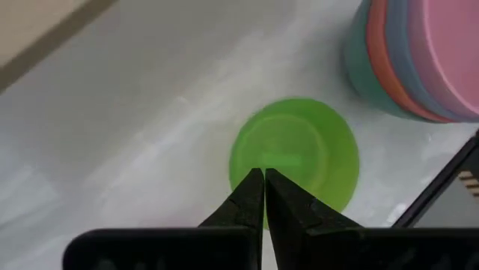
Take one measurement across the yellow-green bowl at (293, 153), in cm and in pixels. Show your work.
Real size ≈ 13.8 cm
Opposite edges: (236, 137), (359, 162)
Apparent size = √((359 - 236)² + (162 - 137)²) = 126 px
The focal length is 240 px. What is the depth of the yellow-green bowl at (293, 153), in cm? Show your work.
Depth = focal length × real size / apparent size = 240 × 13.8 / 126 = 26.3 cm
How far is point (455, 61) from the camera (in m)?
0.16
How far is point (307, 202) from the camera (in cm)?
7.1
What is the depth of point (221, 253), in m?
0.04
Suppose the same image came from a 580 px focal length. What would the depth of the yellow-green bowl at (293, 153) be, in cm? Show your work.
Depth = focal length × real size / apparent size = 580 × 13.8 / 126 = 63.5 cm
